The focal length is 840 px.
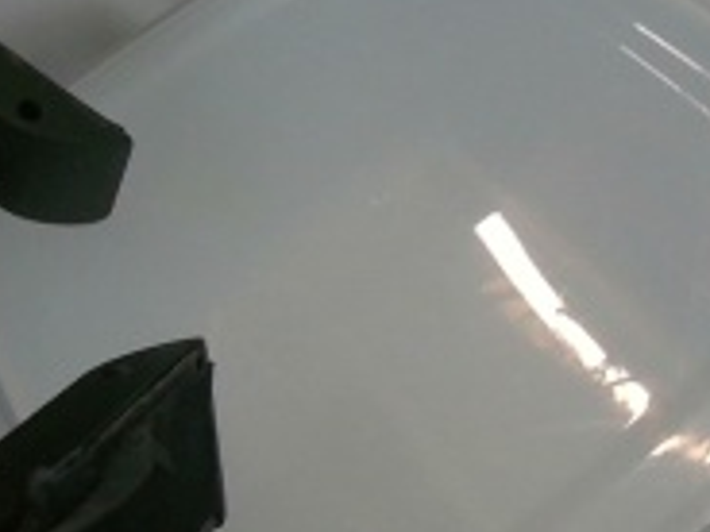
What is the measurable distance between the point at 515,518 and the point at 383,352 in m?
0.047

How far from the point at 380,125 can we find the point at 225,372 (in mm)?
73

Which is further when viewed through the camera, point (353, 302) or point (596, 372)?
point (353, 302)

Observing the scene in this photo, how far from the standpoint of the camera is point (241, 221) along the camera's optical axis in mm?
215

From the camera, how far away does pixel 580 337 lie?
0.169 meters

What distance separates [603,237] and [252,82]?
108 mm

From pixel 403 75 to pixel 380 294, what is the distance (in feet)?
0.214

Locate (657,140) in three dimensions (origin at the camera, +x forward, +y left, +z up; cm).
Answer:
(18.8, -7.0, 2.9)

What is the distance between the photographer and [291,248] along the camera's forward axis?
0.676 feet

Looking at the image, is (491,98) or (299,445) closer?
(299,445)

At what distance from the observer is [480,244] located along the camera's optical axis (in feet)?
0.621

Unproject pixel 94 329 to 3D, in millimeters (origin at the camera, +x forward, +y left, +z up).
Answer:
(212, 60, -16)

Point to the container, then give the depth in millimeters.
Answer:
(476, 310), 181 millimeters

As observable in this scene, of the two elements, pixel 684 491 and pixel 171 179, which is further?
pixel 171 179

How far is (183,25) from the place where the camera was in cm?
25.6

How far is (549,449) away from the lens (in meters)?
0.160

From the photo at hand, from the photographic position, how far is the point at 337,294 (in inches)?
7.68

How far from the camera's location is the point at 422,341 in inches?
7.17
